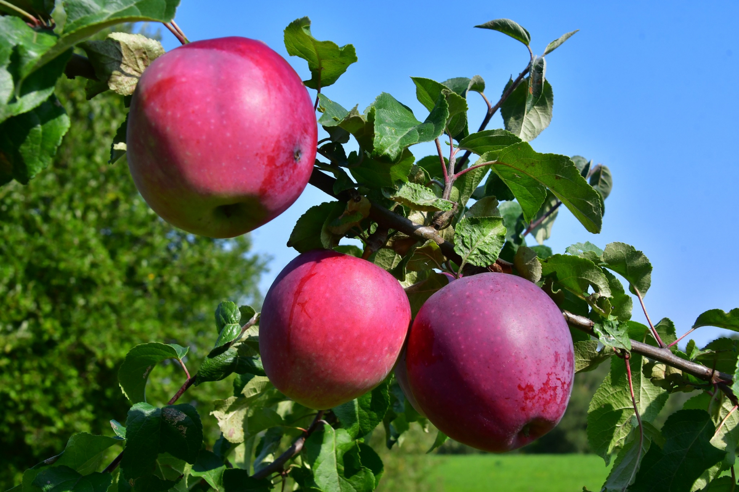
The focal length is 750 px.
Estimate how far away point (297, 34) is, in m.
0.322
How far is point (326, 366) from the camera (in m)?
0.307
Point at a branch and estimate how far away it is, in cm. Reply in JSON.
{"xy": [657, 354], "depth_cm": 35.7}
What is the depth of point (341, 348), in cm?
30.7
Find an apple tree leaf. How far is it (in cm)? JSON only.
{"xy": [318, 54], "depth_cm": 32.7}
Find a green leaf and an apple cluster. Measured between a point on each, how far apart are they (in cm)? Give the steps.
Green leaf: pixel (544, 176), depth: about 35.5 cm
Apple cluster: pixel (326, 296), depth: about 30.8 cm
Gap across the image: about 11.4 cm
Depth gap = 35.5 - 30.8 = 4.7 cm
Total distance = sqrt(gap across the image^2 + depth gap^2) = sqrt(11.4^2 + 4.7^2) = 12.3 cm
